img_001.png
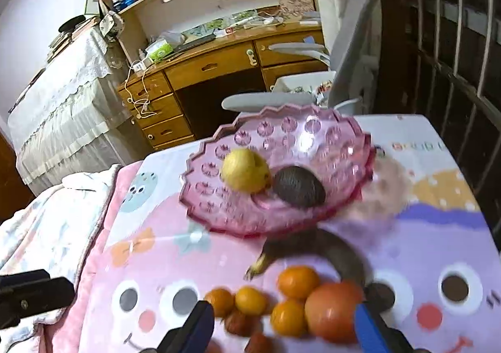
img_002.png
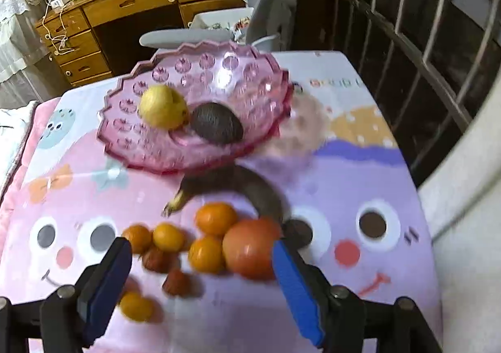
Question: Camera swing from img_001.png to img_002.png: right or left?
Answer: right

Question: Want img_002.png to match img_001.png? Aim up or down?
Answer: up

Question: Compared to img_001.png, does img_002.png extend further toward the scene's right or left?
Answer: right

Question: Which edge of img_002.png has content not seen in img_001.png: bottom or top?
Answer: bottom

